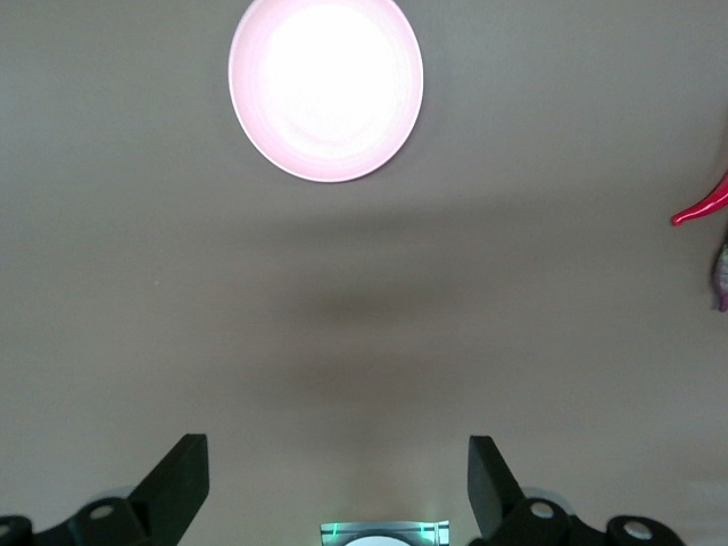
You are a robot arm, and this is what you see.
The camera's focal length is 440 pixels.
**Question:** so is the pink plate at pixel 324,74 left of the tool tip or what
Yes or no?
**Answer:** Yes.

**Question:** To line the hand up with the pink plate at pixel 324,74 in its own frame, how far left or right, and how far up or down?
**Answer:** Left 3.4 centimeters; up 24.6 centimeters.

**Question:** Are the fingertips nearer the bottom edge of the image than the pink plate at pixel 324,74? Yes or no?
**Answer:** Yes.

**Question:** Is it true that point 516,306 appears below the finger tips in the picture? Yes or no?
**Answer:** No.

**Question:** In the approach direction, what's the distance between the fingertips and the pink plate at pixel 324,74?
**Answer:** Around 31.2 centimeters.

